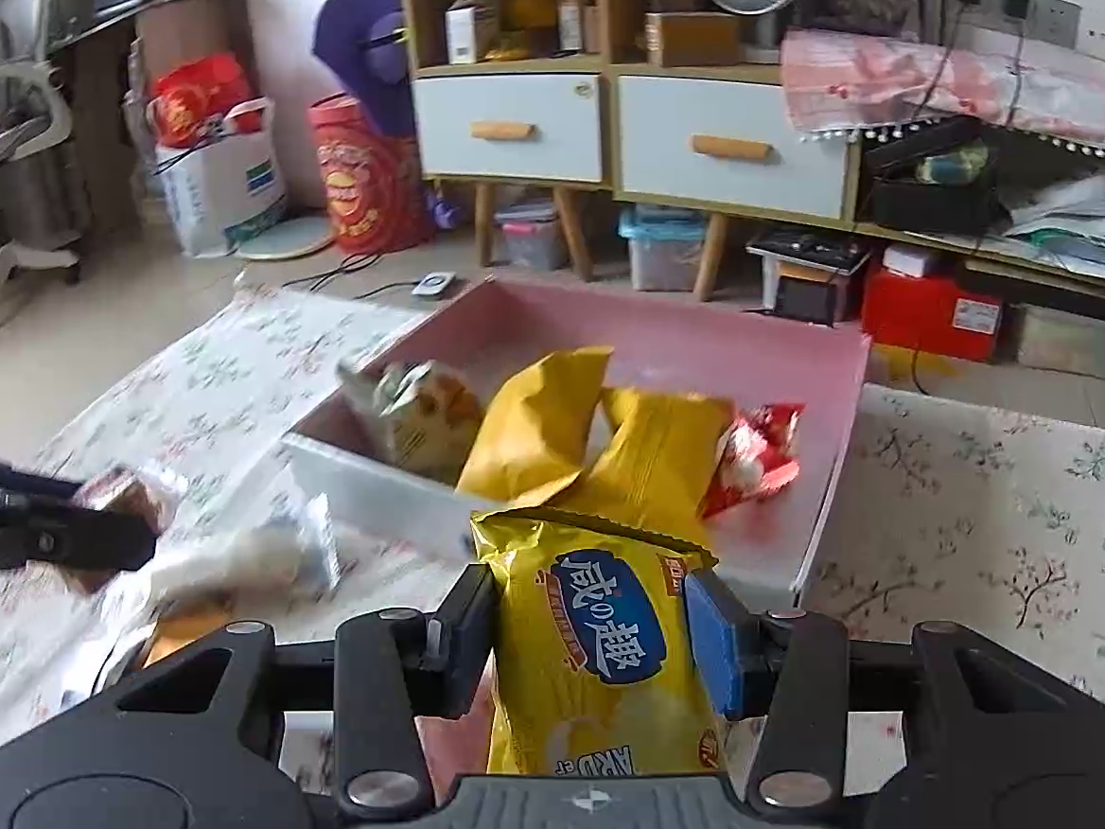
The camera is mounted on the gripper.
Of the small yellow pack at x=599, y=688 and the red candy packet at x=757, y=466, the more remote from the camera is the red candy packet.
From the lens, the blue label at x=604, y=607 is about 12cm away.
